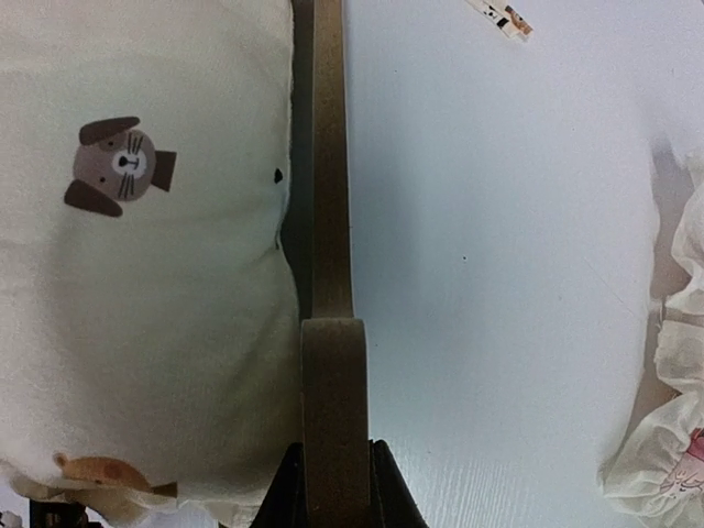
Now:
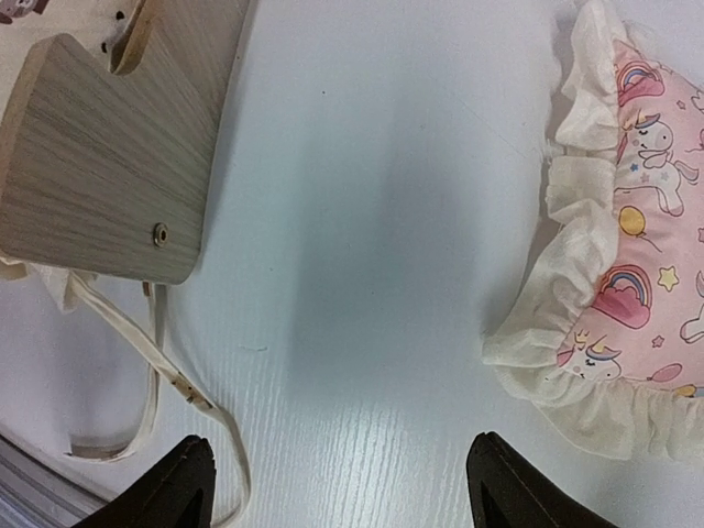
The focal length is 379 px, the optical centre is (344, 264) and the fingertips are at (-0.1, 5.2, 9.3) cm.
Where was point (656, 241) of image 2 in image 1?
out of view
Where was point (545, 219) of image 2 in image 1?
[650, 373]
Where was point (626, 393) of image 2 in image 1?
[700, 501]
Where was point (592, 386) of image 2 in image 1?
[678, 501]
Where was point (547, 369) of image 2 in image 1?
[651, 496]
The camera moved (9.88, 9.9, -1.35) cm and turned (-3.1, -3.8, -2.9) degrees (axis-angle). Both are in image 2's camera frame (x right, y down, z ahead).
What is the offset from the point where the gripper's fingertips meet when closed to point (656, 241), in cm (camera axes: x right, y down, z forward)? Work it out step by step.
Same point in image 1: out of view, so can't triangulate
Depth ≈ 13.3 cm
Right of the camera ≈ 14.3 cm
Down from the camera ≈ -1.1 cm
Offset = (right, down, depth) - fingertips = (14.3, -1.1, 13.3) - (-0.1, 5.2, 9.3) = (14.4, -6.3, 4.0) cm
Would closing now pinch that exact spot? no
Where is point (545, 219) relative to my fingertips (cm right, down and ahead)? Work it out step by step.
Same point in image 1: (650, 373)
Lens distortion: too large to triangulate
Depth ≈ 19.7 cm
Right of the camera ≈ 11.6 cm
Down from the camera ≈ -2.6 cm
Offset = (right, down, depth) - fingertips = (11.6, -2.6, 19.7) - (-0.1, 5.2, 9.3) = (11.7, -7.8, 10.4) cm
Would closing now pinch that exact spot? no
